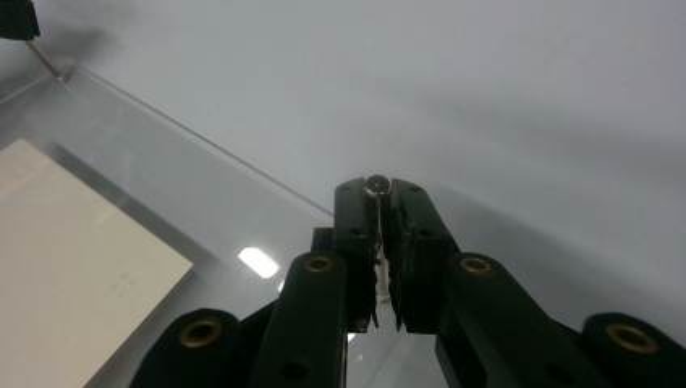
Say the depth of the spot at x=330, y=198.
162mm.
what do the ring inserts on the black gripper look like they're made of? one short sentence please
they look like they're made of brass or a similar gold-coloured metal.
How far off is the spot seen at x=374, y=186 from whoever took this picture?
106mm.
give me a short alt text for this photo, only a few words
black gripper above a pale surface
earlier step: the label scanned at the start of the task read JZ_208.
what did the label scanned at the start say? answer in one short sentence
the label read JZ_208.
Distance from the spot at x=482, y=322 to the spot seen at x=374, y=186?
56mm.
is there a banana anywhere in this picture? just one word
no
